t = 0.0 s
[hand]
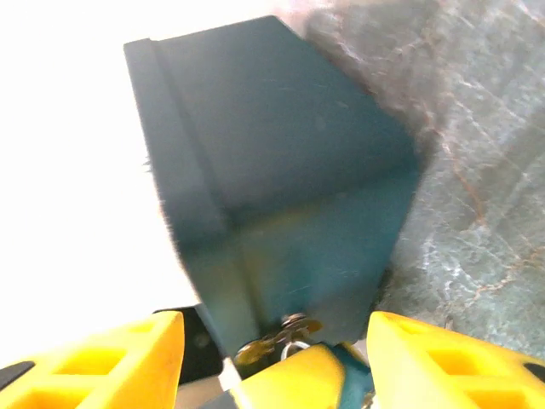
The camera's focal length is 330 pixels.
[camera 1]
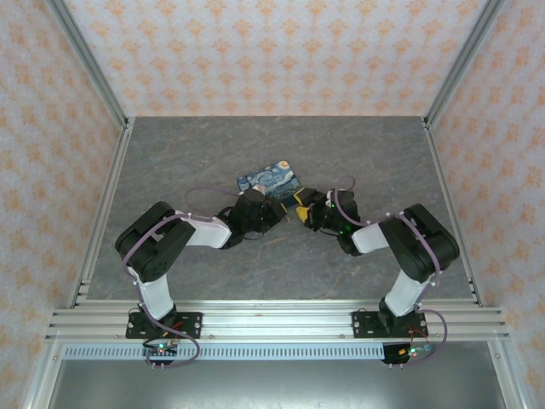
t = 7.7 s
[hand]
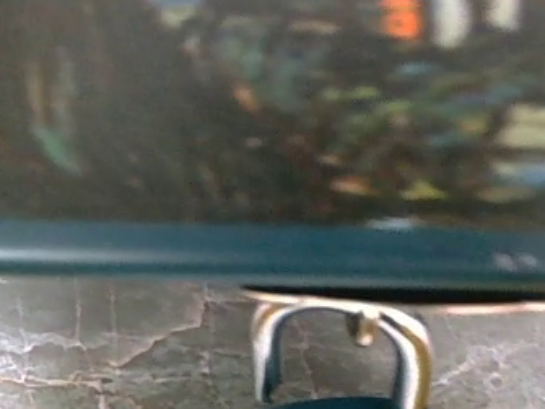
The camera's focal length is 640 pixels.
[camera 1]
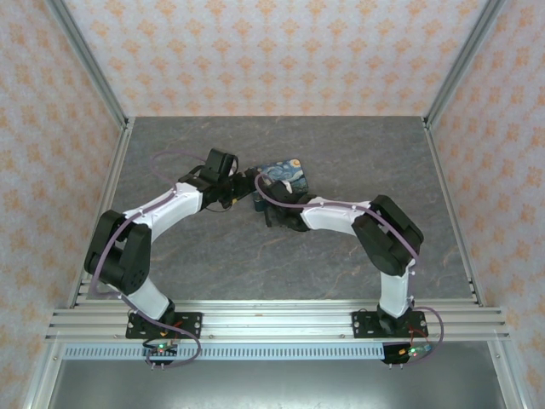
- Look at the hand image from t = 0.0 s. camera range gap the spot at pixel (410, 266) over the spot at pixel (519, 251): 0.05 m.
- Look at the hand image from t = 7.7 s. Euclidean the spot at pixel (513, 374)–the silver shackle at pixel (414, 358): 0.04 m.
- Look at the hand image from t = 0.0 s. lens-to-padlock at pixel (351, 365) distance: 0.12 m.
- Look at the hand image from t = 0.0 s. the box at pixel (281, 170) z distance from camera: 0.09 m.
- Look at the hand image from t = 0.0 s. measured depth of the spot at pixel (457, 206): 0.11 m.
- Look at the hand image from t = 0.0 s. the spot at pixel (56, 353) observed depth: 0.07 m.
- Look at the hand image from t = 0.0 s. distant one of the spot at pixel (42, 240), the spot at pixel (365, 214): The spot at pixel (42, 240).
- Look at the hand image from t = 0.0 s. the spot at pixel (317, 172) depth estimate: 0.09 m.
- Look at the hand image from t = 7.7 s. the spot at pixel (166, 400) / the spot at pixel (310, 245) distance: 0.07 m.
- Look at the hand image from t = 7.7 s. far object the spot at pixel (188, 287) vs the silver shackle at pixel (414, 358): The spot at pixel (188, 287).
